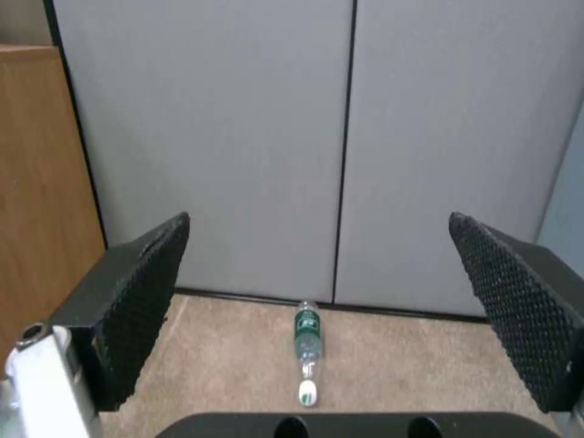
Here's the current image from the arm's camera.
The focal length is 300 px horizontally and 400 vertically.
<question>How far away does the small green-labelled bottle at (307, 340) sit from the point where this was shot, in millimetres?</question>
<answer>600</answer>
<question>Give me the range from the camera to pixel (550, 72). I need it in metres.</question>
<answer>0.488</answer>
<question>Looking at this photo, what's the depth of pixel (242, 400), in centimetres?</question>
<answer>54.4</answer>
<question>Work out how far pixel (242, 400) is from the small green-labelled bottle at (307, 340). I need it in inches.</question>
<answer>5.9</answer>
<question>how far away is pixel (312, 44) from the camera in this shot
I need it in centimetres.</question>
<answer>51.6</answer>
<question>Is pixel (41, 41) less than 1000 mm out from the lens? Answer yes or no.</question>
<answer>yes</answer>
